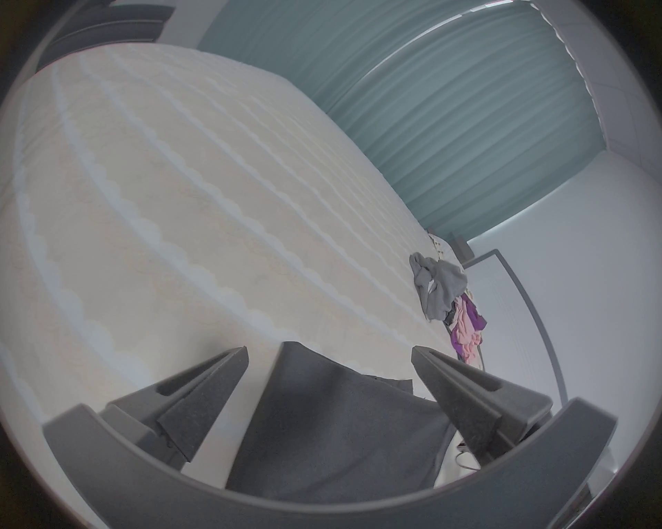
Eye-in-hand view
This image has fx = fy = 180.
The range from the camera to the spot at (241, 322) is 12.5 centimetres.
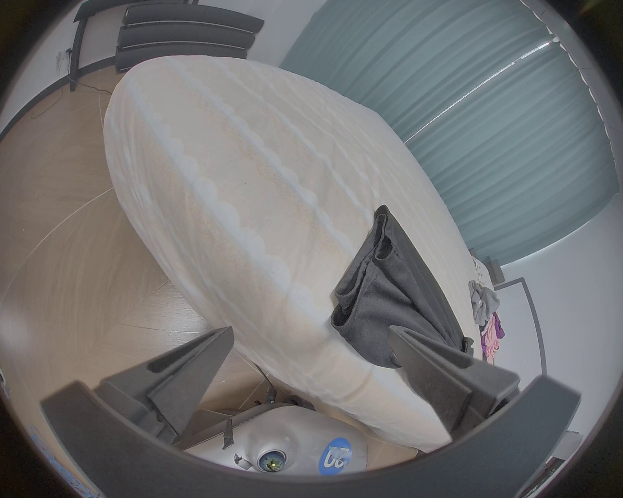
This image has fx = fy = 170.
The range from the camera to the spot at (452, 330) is 26.0 centimetres.
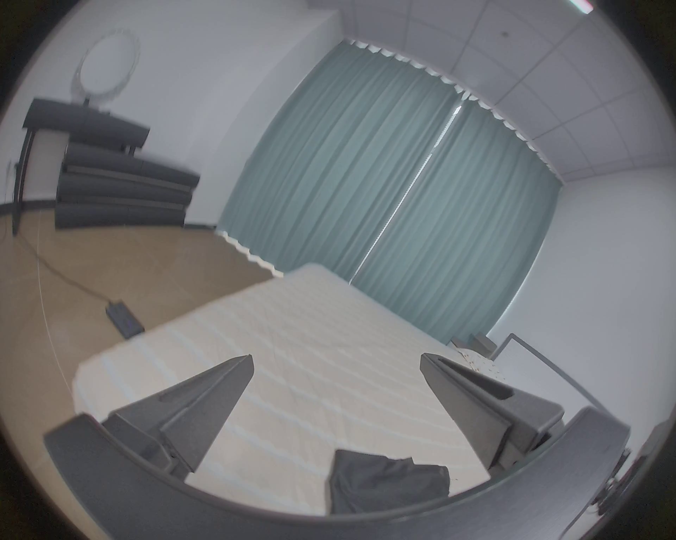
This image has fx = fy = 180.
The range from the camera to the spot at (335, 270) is 178.0 centimetres.
